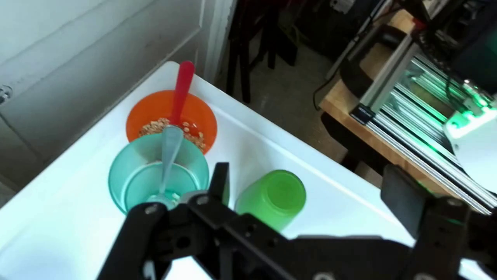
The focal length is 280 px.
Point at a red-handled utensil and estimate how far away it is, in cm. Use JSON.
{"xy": [183, 89], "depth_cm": 39.7}
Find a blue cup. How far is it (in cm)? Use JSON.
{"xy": [127, 171], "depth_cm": 23.7}
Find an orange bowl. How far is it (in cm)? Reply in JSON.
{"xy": [207, 122], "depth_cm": 40.8}
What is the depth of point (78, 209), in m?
0.35
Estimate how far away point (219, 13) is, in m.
1.06
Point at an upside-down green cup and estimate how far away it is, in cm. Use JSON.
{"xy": [277, 198], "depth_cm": 31.2}
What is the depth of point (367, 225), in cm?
43.6
